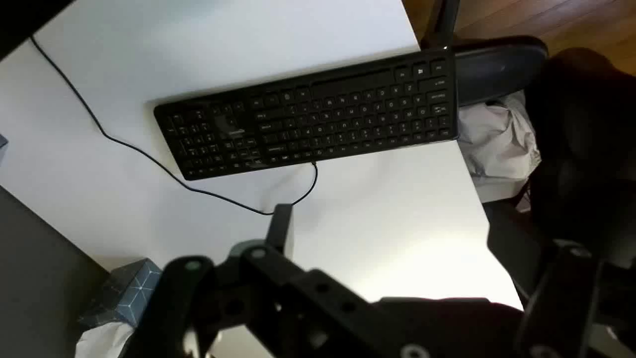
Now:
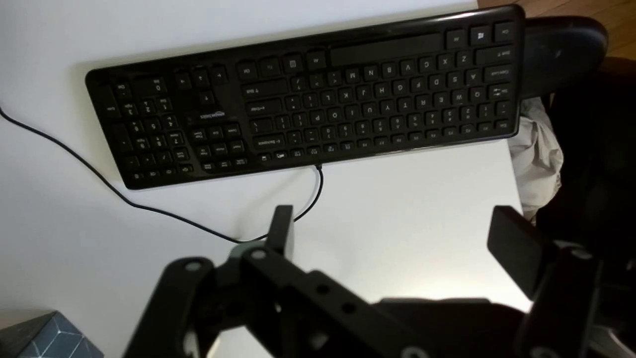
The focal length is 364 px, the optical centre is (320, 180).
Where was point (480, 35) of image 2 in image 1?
[420, 71]
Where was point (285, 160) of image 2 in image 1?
[289, 160]
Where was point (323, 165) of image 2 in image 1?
[317, 162]
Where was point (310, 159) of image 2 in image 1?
[306, 159]
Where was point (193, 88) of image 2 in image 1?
[222, 115]
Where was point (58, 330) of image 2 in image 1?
[150, 270]
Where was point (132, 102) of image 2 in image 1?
[184, 126]
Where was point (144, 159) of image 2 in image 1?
[194, 162]
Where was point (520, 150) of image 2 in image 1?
[497, 134]
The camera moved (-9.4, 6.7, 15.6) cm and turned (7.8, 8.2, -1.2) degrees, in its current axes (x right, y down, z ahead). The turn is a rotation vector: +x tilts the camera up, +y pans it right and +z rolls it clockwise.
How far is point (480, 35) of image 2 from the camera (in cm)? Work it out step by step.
Same point in image 1: (420, 71)
Lens distortion: small
Without the rotation = (420, 71) rotated by (-7.8, -8.2, 1.2) degrees = (365, 127)
Shift in x = 365 - 480 = -115 px
Pixels from centre = 365 - 320 = 45 px
Depth = (focal length · move right - pixels from centre · move ahead) / shift = (364 · (-9.4) - 45 · 15.6) / (-115) = (-3421.6 - 702) / (-115) = -4123.6 / (-115) = 35.9 cm
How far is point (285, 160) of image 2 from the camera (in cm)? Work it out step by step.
Same point in image 1: (289, 160)
Lens distortion: small
Without the rotation = (289, 160) rotated by (-7.8, -8.2, 1.2) degrees = (235, 209)
Shift in x = 235 - 285 = -50 px
Pixels from centre = 235 - 320 = -85 px
Depth = (focal length · move right - pixels from centre · move ahead) / shift = (364 · (-9.4) - (-85) · 15.6) / (-50) = (-3421.6 - (-1326)) / (-50) = -2095.6 / (-50) = 41.9 cm
